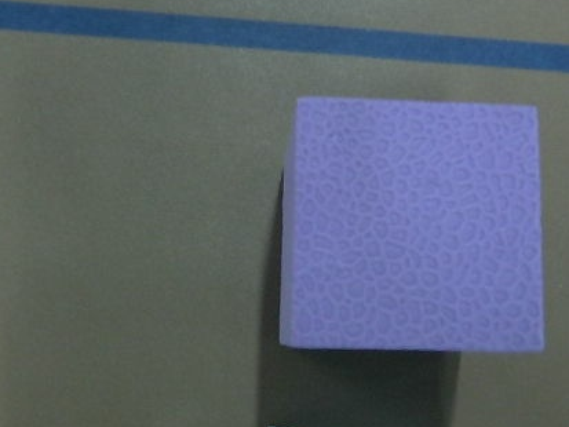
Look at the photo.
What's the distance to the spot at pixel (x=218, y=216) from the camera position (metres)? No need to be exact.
0.21 meters.
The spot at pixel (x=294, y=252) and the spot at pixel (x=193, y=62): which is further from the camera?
The spot at pixel (x=193, y=62).
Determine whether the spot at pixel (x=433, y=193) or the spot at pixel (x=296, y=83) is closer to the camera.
The spot at pixel (x=433, y=193).
